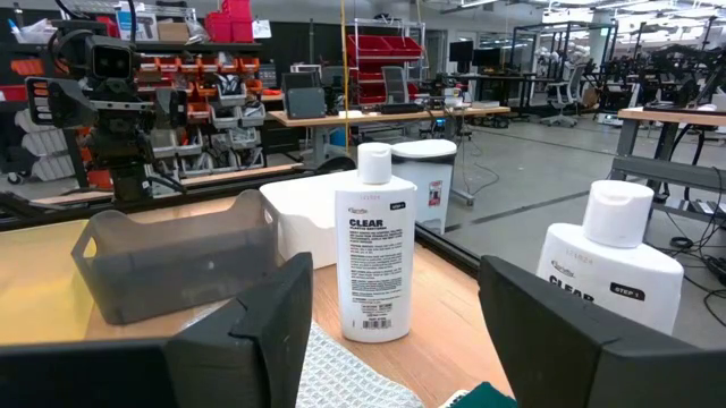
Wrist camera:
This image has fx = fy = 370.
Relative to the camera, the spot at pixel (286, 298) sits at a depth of 7.5 cm.
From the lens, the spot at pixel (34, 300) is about 39.6 cm away.
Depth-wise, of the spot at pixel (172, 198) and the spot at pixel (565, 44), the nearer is the spot at pixel (172, 198).
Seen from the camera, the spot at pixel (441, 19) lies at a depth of 515.1 cm.
